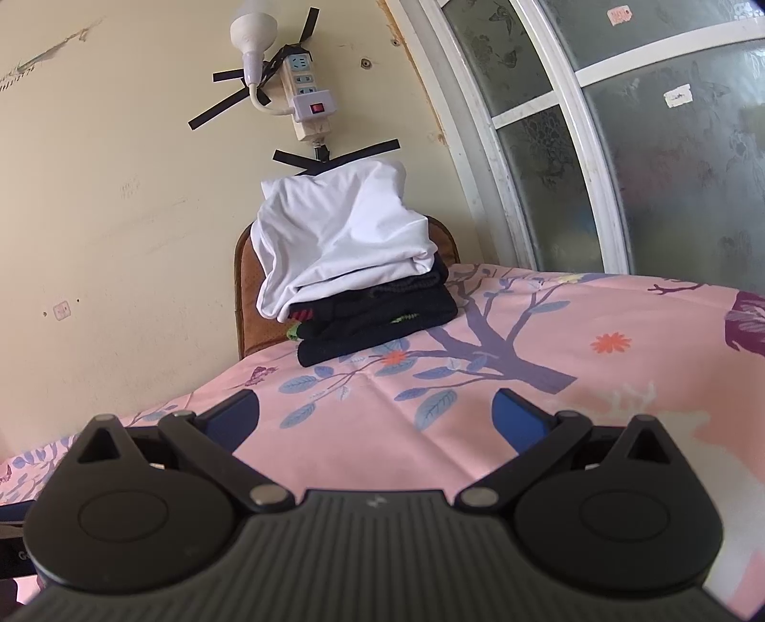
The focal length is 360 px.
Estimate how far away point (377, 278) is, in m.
0.38
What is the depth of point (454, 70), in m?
0.58
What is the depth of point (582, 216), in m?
0.51
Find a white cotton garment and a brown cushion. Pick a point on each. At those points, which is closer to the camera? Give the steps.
White cotton garment: pixel (333, 232), depth ≈ 45.6 cm
Brown cushion: pixel (256, 331), depth ≈ 54.3 cm
Comparison: 45.6 < 54.3
Closer to the camera: white cotton garment
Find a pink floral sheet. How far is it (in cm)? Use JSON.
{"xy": [399, 413], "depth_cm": 26.2}
